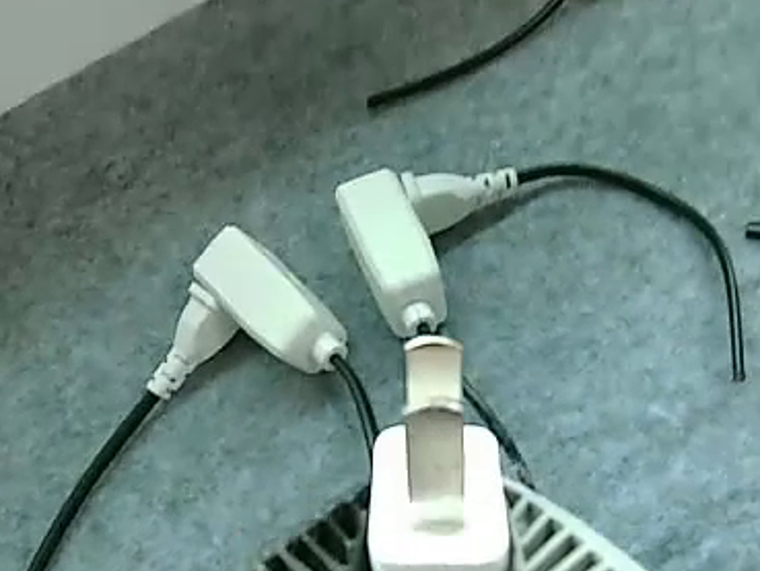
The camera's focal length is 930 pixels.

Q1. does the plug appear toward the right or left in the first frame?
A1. left

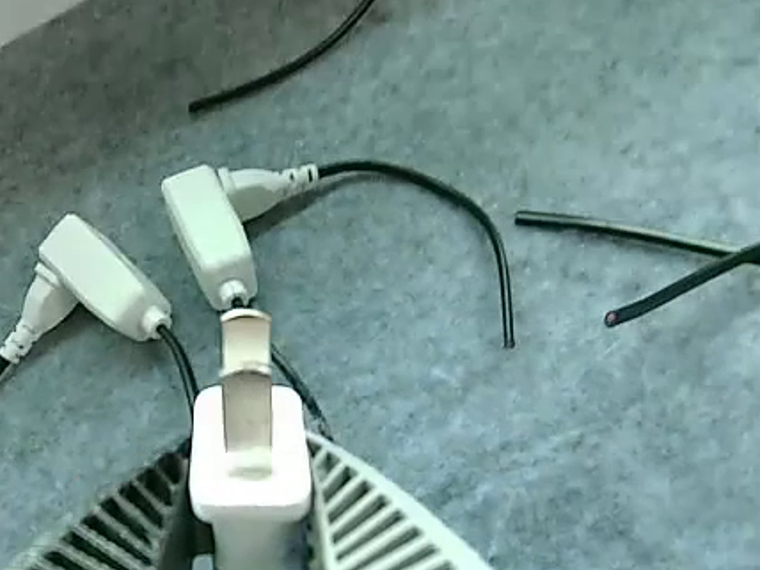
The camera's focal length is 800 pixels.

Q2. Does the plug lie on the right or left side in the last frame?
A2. left

